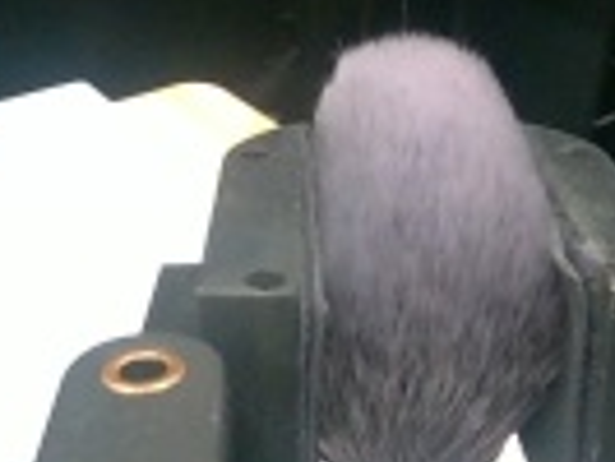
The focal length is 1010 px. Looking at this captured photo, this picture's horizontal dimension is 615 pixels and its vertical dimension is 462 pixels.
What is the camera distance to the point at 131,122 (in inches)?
25.42

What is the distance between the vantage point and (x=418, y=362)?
8.6 cm

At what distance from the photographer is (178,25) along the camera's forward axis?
1555 millimetres

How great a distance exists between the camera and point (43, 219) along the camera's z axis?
55.1 cm

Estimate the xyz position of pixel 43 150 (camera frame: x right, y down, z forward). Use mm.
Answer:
(-160, -50, 607)

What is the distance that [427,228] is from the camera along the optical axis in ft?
0.28

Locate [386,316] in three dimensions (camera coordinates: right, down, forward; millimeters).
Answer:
(7, 7, 86)

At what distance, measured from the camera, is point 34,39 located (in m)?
1.40

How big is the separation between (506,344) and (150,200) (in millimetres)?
499

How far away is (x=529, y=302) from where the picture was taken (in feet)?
0.28

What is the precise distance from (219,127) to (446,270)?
1.996 feet

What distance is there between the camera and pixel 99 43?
4.843 feet

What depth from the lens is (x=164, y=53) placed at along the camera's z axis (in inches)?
61.70

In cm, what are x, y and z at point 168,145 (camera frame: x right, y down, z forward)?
(-9.0, -5.6, 65.0)

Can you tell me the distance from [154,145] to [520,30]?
3.750 ft
